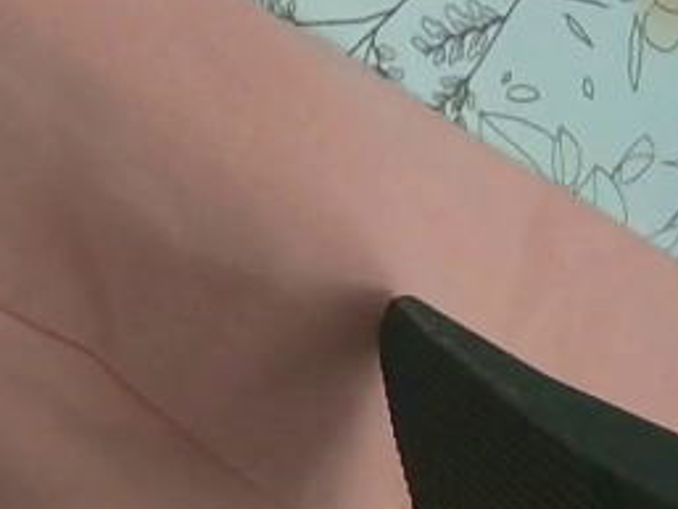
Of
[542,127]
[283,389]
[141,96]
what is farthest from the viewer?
[542,127]

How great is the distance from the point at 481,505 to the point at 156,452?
70 mm

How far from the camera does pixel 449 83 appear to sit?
0.19 m

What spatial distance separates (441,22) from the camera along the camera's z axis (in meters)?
0.18

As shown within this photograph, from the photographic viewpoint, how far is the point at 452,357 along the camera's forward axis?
0.400 feet

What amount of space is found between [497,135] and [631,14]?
1.40 inches

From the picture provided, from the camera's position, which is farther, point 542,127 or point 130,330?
point 542,127

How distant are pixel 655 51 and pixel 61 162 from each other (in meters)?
0.12

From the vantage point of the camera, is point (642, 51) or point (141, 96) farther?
point (642, 51)

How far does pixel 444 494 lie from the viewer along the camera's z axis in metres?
0.12

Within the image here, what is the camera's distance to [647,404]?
217mm

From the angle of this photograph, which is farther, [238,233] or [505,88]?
[505,88]

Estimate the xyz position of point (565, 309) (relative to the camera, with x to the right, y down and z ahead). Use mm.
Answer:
(41, 10, 205)

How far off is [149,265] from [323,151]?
0.115 feet

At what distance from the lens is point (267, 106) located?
0.17 meters

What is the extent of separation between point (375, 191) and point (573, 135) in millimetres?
42

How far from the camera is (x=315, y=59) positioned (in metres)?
0.17

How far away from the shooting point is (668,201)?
0.21m

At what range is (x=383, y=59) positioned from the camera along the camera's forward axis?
7.04 inches

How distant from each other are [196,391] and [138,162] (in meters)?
0.04

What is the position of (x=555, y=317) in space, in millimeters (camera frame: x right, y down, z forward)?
(39, 11, 204)

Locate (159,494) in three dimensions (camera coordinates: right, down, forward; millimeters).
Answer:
(-29, 39, 167)

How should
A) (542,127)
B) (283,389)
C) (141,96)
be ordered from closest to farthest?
(141,96)
(283,389)
(542,127)
